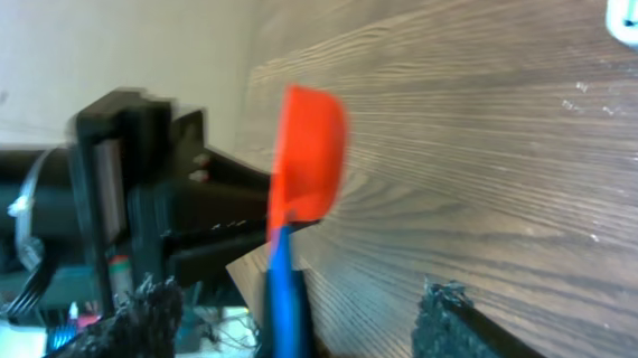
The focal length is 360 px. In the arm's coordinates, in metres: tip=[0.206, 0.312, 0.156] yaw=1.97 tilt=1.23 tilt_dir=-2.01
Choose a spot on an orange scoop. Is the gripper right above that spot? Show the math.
Orange scoop: pixel (312, 124)
Where the gripper would land: (618, 302)
Error right in the picture: about -0.023 m
Error up in the picture: about 0.065 m
Picture right, in the arm's axes = (cos(yaw), sin(yaw)) = (cos(1.97), sin(1.97)) = (-0.389, 0.921)
Picture up, in the arm's axes = (-sin(yaw), cos(yaw)) = (-0.921, -0.389)
Move = error right * picture right + error up * picture up = -0.023 * (-0.389, 0.921) + 0.065 * (-0.921, -0.389) = (-0.051, -0.046) m
Target = tip + move = (0.206, 0.312) + (-0.051, -0.046) = (0.155, 0.266) m
Distance to move = sqrt((-0.051)^2 + (-0.046)^2) = 0.069 m
Lined up (within 0.02 m)? 0.069 >= 0.02, so no
